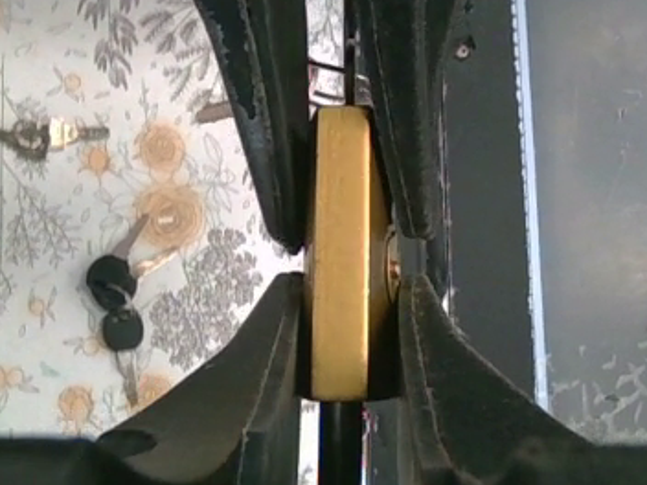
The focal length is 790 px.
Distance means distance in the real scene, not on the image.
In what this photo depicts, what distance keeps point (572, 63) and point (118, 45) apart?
31.7cm

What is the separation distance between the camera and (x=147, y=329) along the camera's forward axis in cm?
46.2

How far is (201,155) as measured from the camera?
19.03 inches

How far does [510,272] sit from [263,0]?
432 millimetres

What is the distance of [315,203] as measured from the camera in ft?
0.405

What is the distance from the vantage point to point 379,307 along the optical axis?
0.400ft

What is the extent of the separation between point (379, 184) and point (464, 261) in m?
0.399

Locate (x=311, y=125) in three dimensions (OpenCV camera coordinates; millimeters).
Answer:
(-2, -20, 137)

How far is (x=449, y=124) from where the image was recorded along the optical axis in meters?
0.526

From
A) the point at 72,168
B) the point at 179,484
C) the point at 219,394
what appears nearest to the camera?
the point at 179,484

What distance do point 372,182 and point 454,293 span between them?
1.309ft

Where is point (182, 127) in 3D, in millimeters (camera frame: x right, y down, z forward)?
(-85, -70, 482)

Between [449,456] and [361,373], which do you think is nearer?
[449,456]

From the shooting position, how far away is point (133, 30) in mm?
482

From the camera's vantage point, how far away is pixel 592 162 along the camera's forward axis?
0.553 meters

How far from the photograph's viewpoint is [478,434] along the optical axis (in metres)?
0.077

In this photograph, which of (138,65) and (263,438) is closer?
(263,438)

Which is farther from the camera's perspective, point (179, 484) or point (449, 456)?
point (449, 456)

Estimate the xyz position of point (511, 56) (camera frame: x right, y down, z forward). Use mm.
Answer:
(134, -132, 546)

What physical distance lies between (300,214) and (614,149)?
0.483 meters

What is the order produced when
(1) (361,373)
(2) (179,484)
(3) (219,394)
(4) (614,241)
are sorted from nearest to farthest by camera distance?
(2) (179,484) < (3) (219,394) < (1) (361,373) < (4) (614,241)

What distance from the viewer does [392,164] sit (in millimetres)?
124
